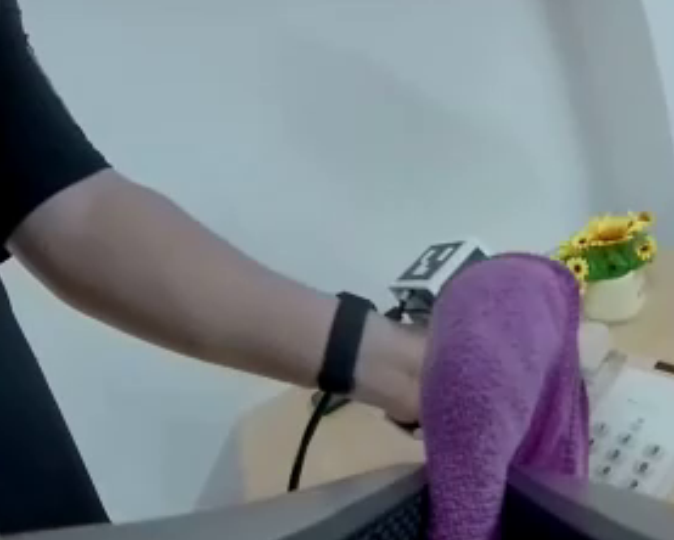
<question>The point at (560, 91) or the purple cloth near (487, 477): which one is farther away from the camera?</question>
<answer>point at (560, 91)</answer>
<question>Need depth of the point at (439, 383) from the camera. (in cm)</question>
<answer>9.7</answer>
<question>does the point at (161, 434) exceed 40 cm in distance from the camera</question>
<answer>Yes</answer>
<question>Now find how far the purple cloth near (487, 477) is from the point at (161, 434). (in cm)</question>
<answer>79.7</answer>
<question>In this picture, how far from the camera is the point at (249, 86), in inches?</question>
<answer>28.7</answer>
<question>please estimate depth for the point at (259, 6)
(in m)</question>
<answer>0.716</answer>
